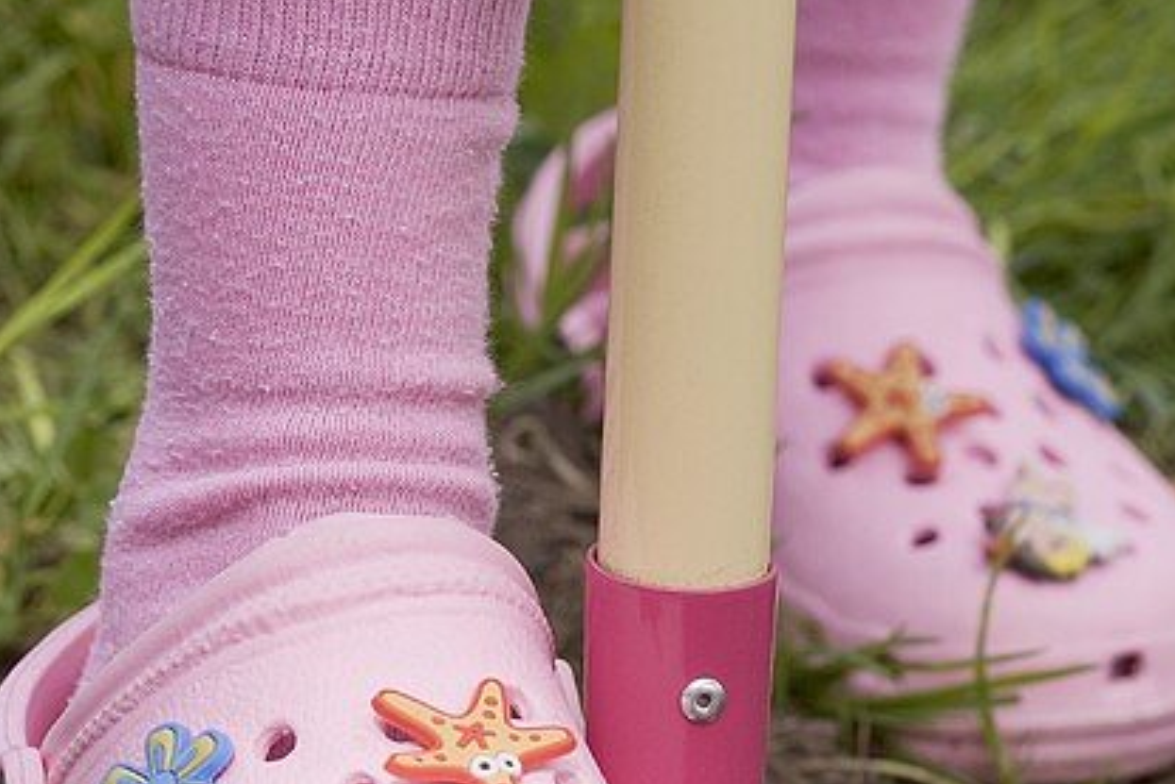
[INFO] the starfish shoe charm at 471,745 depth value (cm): 74.6
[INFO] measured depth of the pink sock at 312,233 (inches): 29.8
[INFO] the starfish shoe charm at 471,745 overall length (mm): 30
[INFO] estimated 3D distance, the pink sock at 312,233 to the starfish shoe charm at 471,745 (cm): 8.1
